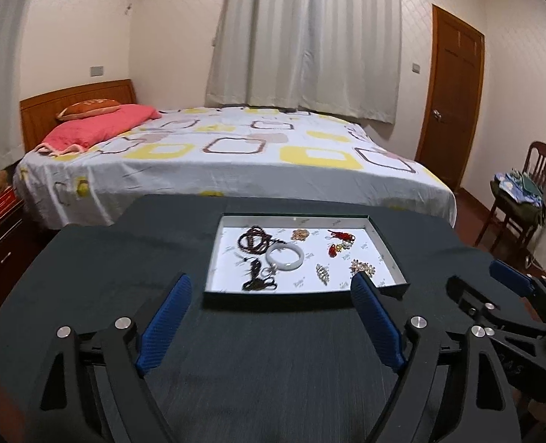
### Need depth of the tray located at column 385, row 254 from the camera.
The depth is 0.414 m.

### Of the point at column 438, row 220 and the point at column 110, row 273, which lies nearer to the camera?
The point at column 110, row 273 is in front.

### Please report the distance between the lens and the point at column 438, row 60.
The point at column 438, row 60 sits about 1.390 m away.

